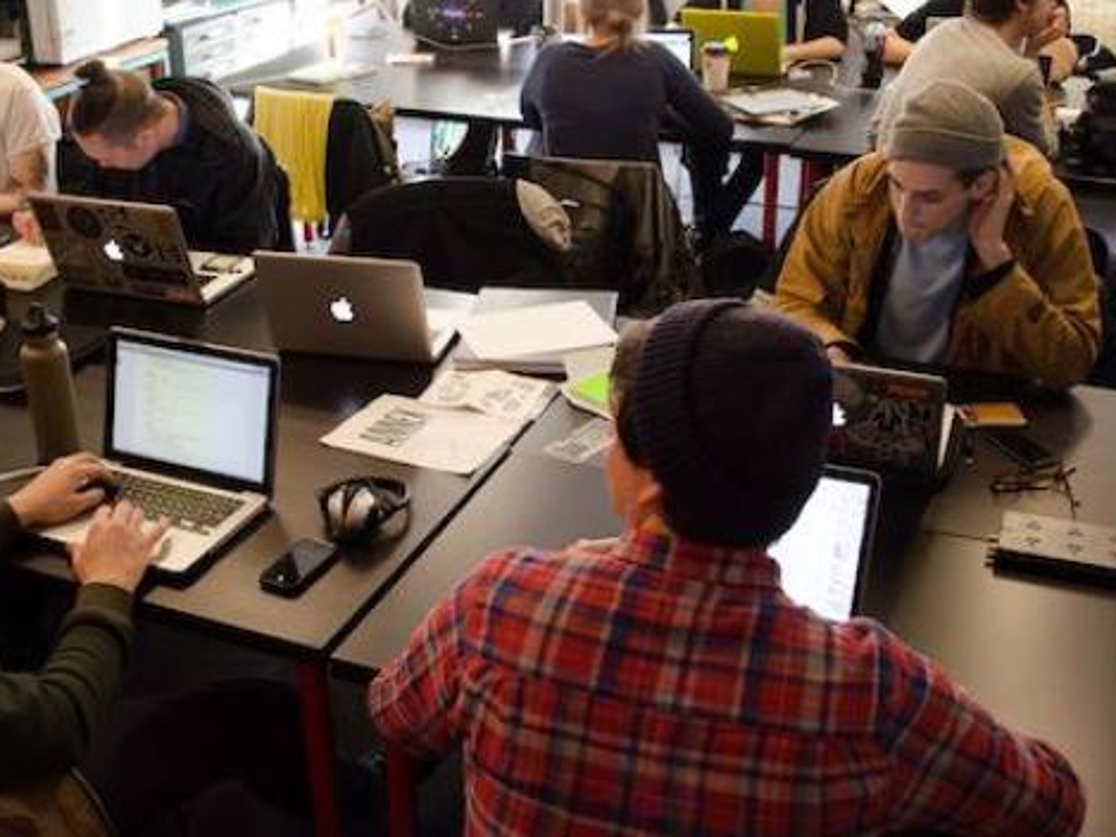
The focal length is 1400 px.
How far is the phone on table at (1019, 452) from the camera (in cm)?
217.4
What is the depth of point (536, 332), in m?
2.586
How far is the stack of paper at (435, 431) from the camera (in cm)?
231.4
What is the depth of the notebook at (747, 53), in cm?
469.9
